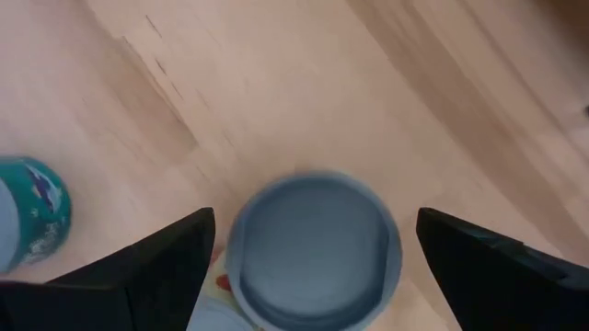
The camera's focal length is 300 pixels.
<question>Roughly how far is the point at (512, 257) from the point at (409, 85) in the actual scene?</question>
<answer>11.5 cm</answer>
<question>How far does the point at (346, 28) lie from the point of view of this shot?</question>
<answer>16.1 cm</answer>
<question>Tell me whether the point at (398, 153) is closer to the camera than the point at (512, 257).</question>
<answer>No</answer>
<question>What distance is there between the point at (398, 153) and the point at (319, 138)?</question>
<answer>4.4 cm</answer>
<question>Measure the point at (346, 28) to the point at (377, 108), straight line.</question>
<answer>4.7 cm</answer>
